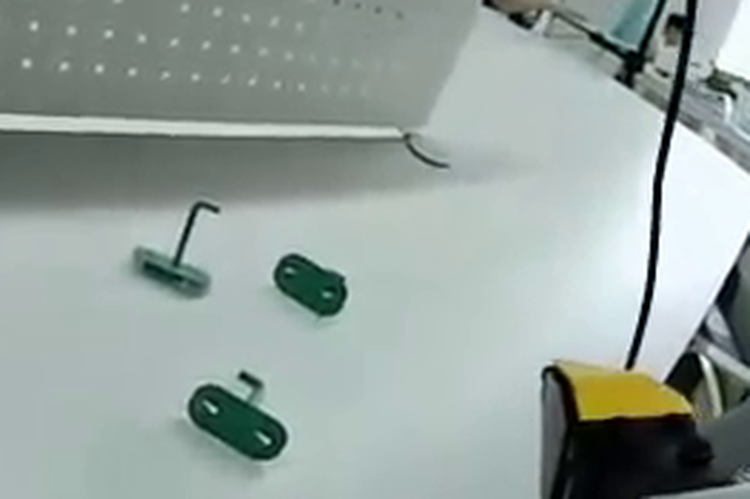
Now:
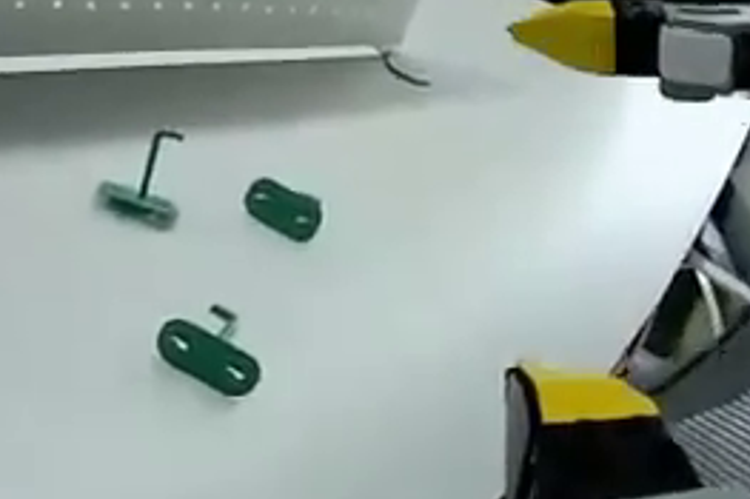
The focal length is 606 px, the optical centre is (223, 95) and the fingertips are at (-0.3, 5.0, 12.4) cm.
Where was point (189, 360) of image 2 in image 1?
[219, 425]
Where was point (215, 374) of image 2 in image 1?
[243, 439]
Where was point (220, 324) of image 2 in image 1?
[248, 390]
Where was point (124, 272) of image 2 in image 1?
[153, 337]
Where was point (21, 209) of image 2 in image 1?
[53, 268]
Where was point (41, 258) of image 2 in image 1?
[75, 317]
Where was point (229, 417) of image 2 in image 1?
[255, 481]
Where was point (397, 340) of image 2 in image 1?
[416, 413]
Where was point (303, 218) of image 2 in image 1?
[329, 293]
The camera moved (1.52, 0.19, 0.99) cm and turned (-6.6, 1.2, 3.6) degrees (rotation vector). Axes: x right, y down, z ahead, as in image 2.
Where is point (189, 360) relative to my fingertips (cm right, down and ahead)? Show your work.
Match in image 1: (219, 425)
Lens distortion: too large to triangulate
Estimated depth ≈ 23.1 cm
Right of the camera ≈ -1.4 cm
Down from the camera ≈ 10.8 cm
Offset = (right, down, depth) − fingertips = (-1.4, 10.8, 23.1) − (-0.3, 5.0, 12.4) = (-1.1, 5.8, 10.7) cm
Between the fingers? no
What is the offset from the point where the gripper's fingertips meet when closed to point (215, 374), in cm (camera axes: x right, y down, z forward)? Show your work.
Match in image 1: (243, 439)
Lens distortion: too large to triangulate
Estimated depth ≈ 22.8 cm
Right of the camera ≈ -0.3 cm
Down from the camera ≈ 11.4 cm
Offset = (right, down, depth) − fingertips = (-0.3, 11.4, 22.8) − (-0.3, 5.0, 12.4) = (0.0, 6.4, 10.4) cm
Between the fingers? no
